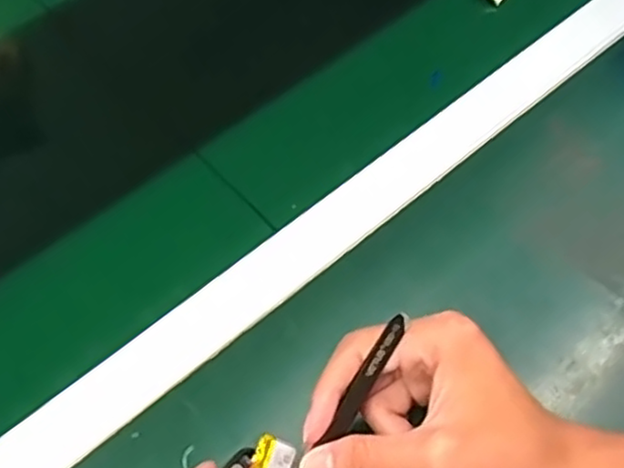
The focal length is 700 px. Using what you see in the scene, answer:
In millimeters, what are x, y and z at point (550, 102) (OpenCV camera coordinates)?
(168, -93, 497)

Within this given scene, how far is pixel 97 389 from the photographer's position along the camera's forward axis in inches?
15.77

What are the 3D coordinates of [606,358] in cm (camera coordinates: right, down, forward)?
(17.2, 7.3, 41.0)

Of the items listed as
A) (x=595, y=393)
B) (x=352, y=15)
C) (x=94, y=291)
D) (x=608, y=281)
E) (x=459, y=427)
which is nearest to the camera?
(x=459, y=427)

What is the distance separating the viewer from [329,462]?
1.053 ft

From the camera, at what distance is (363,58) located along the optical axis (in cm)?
60.2

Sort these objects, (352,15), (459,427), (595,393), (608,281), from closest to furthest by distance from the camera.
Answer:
(459,427) → (595,393) → (608,281) → (352,15)

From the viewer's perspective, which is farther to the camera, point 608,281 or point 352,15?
point 352,15

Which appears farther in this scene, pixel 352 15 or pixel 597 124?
pixel 352 15

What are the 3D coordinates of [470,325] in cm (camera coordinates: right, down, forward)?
(7.3, 4.2, 32.2)

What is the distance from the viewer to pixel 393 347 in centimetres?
32.6

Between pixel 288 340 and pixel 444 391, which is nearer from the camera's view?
pixel 444 391

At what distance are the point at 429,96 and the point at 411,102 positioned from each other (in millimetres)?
16

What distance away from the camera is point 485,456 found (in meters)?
0.303

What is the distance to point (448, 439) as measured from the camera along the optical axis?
0.983 ft

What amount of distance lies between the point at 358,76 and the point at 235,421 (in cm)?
32.9

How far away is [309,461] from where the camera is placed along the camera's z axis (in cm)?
32.4

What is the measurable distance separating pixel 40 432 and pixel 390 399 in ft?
0.650

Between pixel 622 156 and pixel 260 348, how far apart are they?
283 millimetres

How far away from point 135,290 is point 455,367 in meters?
0.268

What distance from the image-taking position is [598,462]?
0.315 metres

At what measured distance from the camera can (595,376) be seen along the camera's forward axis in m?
0.404

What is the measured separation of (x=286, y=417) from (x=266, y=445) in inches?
1.67
